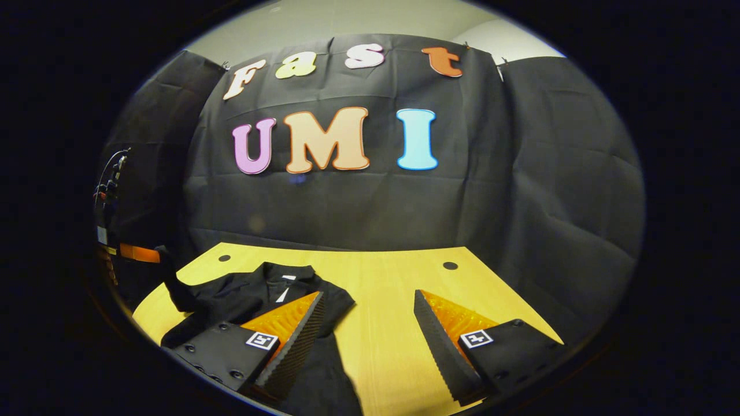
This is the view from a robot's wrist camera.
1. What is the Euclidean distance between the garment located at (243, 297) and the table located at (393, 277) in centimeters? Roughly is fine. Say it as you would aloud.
Forty-three centimetres.
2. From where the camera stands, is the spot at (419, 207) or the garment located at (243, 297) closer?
The garment located at (243, 297).
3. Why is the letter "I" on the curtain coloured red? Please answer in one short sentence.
The letter "I" is not red; it is blue.
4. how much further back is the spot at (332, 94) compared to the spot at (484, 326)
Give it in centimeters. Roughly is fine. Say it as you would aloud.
Fifty-six centimetres.
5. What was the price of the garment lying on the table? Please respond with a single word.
Unknown
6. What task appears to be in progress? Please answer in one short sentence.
The gripper appears to be about to handle or fold a dark garment laid on the table.
